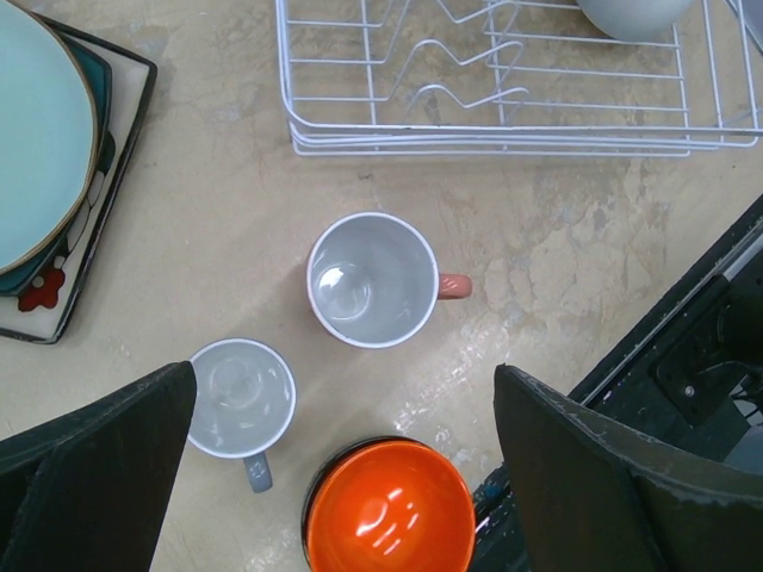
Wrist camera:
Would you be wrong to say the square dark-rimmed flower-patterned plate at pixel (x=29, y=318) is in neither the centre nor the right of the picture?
no
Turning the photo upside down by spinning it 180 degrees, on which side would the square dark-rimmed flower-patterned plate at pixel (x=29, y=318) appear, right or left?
right
